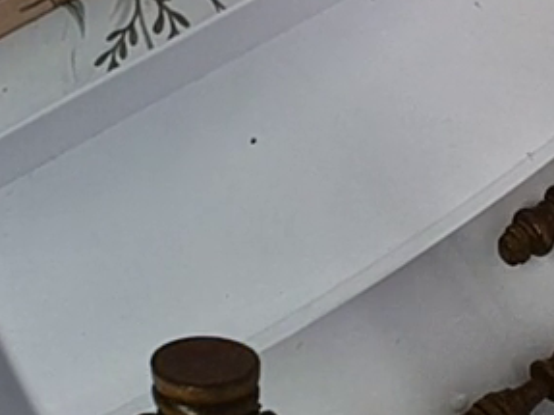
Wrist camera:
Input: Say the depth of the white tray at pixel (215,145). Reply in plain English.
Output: The depth is 7.7in.
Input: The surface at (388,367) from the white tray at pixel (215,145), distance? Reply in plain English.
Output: ~3.3in
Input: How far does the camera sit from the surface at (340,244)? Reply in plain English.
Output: Approximately 7.7in.
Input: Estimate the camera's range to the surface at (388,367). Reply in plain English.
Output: The camera is 7.6in from the surface at (388,367).
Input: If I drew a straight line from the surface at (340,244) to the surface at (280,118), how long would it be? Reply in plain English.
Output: Straight line: 1.7in.
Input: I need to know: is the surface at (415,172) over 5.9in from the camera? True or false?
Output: True.
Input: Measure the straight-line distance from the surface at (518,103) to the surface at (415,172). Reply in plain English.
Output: That's roughly 1.7in.
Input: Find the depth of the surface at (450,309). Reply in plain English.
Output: About 7.7in.
